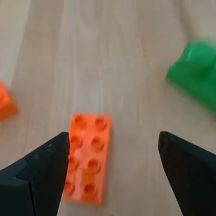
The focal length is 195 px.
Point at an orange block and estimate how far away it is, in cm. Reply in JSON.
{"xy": [89, 157], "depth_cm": 13.8}
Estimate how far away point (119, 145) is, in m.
0.16
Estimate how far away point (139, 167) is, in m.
0.15
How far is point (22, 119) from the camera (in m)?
0.18
